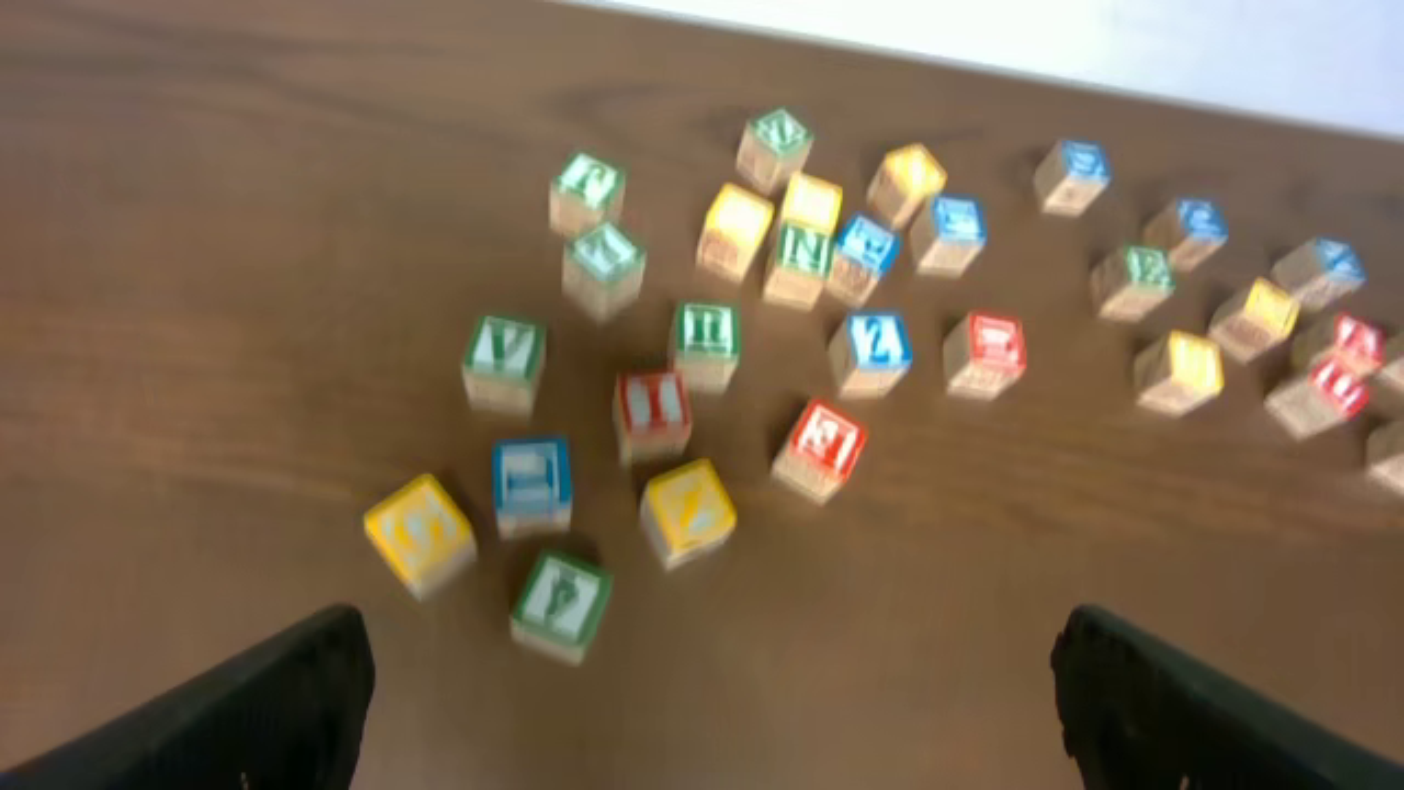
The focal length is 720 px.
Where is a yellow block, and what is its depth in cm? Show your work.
Position in the image: (812, 205)
Endpoints: (786, 196), (839, 211)
Apparent size = sqrt((839 - 786)^2 + (211 - 196)^2) = 55 px
True size: about 3.0 cm
Distance = focal length * true size / apparent size = 720 * 3.0 / 55 = 39.3 cm
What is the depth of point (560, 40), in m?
0.452
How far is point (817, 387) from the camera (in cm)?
37.2
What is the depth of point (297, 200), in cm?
36.3
